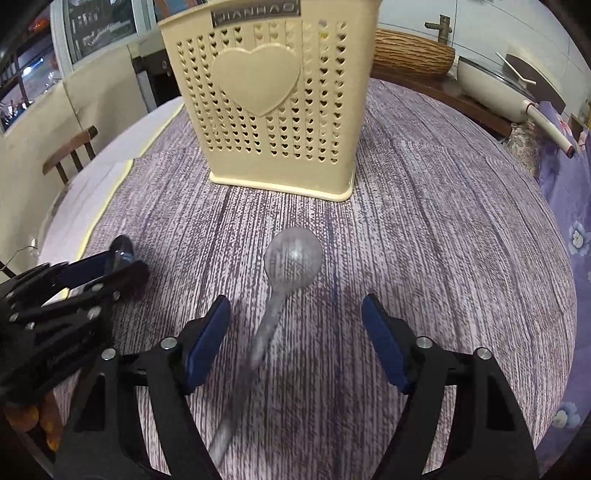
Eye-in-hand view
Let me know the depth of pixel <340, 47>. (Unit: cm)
8.4
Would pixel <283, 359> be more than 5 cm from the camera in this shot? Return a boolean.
True
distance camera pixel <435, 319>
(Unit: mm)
118
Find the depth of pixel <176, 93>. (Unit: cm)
64.9
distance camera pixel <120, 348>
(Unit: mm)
109
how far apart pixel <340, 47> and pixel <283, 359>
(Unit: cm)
16.9
